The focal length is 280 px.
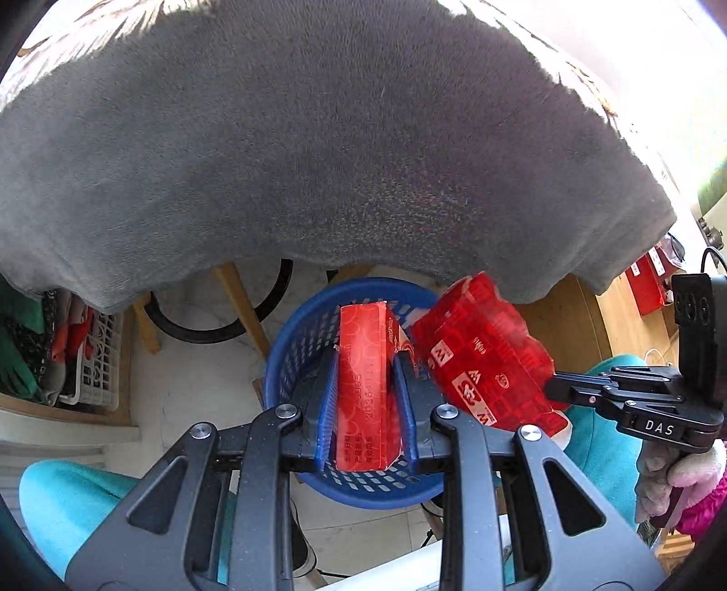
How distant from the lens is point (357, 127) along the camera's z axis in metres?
0.11

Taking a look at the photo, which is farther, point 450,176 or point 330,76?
point 450,176

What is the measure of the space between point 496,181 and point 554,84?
7.6 cm

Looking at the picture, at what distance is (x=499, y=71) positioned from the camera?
0.241ft

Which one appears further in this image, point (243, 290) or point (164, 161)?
point (243, 290)

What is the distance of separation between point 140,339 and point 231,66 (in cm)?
68.9

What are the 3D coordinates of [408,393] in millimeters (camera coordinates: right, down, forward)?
(15, 37, 94)

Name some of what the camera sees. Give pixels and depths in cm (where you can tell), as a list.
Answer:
- red pack [482, 354]
- grey blanket [319, 158]: 12.7 cm
- blue basket [291, 354]: 28.6 cm
- red box [368, 387]: 10.9 cm

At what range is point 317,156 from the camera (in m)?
0.12

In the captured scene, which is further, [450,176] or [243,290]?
[243,290]

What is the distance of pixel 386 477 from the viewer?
29.7 cm

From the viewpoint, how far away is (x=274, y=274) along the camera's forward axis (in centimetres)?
63.0

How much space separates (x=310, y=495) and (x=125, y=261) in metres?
0.61

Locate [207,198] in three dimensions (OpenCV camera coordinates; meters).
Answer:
(-0.086, -0.049, 0.131)

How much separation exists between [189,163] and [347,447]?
0.14 m

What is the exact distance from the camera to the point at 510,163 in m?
0.13

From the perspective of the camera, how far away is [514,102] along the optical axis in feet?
0.29

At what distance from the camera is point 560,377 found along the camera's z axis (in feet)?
0.50
